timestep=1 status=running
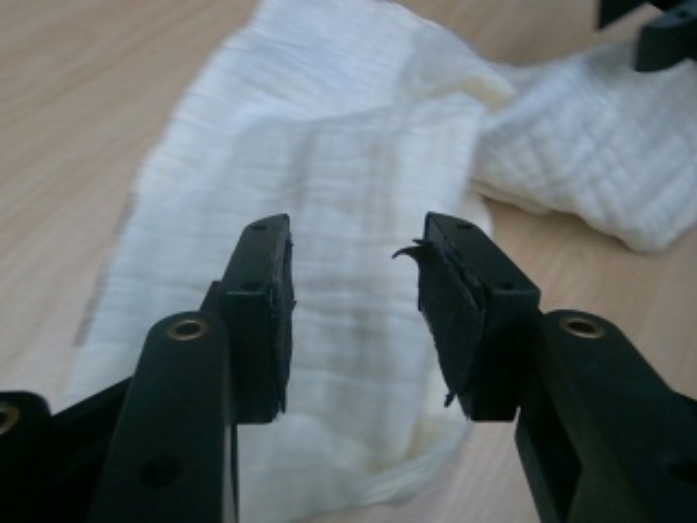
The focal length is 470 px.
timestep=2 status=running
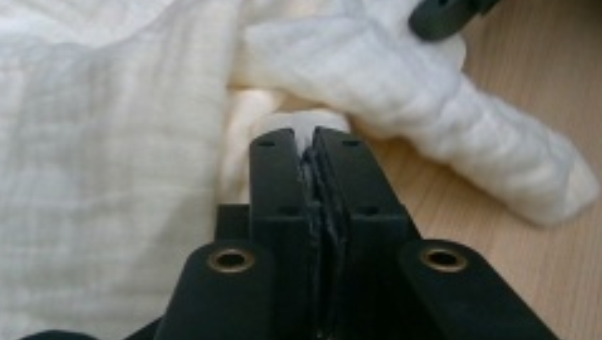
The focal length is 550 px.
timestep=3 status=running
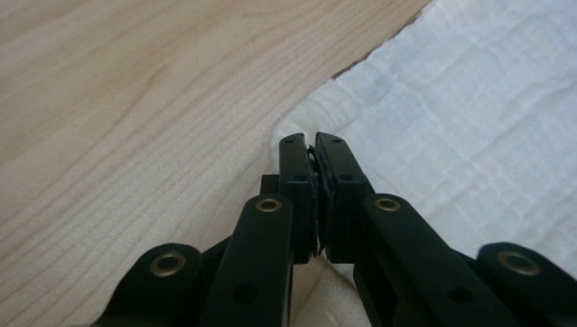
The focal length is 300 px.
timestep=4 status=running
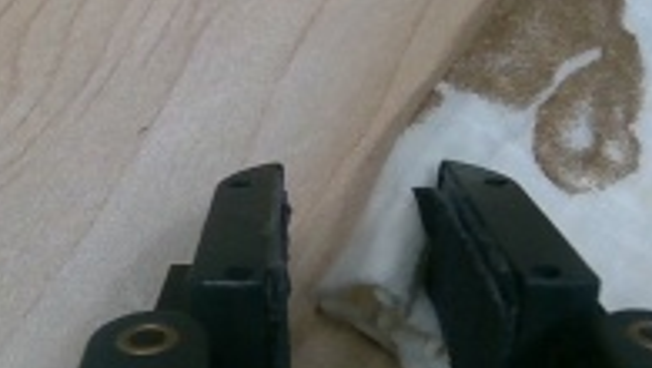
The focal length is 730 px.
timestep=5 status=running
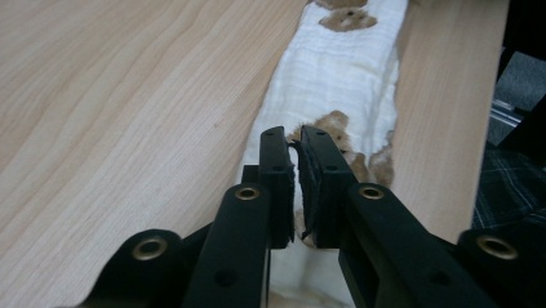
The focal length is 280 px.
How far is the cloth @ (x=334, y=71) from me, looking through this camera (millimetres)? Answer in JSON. {"answer_mm": 173}
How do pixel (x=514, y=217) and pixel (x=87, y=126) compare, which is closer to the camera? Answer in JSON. {"answer": "pixel (x=87, y=126)"}
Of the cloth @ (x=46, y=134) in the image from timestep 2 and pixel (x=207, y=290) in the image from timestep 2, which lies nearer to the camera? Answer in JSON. {"answer": "pixel (x=207, y=290) in the image from timestep 2"}
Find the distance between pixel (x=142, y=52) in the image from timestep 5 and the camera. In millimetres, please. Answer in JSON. {"answer_mm": 199}
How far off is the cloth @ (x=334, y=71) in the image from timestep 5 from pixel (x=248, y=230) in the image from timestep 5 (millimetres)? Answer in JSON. {"answer_mm": 137}
